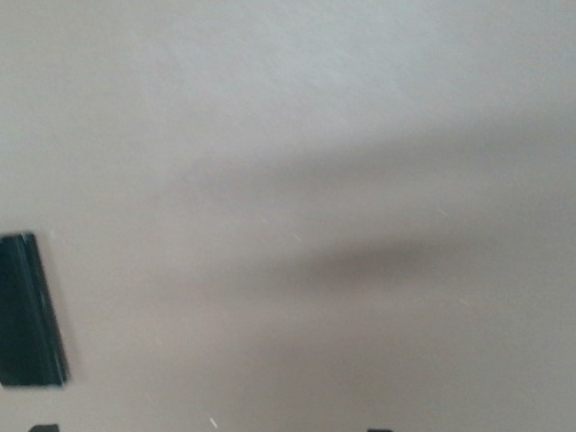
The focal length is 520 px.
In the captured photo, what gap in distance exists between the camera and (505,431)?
1.493 feet

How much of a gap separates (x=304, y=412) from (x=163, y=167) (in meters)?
0.257

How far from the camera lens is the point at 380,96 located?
406 mm

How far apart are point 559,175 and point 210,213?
274 mm

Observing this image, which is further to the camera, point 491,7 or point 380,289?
point 380,289

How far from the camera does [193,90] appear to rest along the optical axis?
1.375ft

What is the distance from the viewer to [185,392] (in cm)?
48.1

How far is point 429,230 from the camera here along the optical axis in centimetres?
42.4

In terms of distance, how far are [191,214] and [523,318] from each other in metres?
0.289

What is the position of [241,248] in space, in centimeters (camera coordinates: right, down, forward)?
(-4.1, 2.8, 44.4)

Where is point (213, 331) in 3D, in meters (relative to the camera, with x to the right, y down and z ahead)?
(-0.069, 0.105, 0.464)

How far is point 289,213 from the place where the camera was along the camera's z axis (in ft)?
1.420

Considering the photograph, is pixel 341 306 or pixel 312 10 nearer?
pixel 312 10

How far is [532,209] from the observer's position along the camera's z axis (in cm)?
41.2

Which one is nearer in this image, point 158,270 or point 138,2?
point 138,2

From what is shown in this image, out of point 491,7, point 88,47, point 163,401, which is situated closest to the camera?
point 491,7

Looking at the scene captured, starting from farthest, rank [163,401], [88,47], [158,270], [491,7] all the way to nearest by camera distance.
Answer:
[163,401], [158,270], [88,47], [491,7]

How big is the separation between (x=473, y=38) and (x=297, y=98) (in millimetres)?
134

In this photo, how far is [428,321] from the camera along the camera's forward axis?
44.0 cm

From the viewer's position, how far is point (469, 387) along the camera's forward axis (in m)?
0.450

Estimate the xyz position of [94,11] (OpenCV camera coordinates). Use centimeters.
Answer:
(-15.5, -16.3, 41.4)

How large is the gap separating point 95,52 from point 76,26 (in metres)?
0.025

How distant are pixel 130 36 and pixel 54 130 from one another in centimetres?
10.5
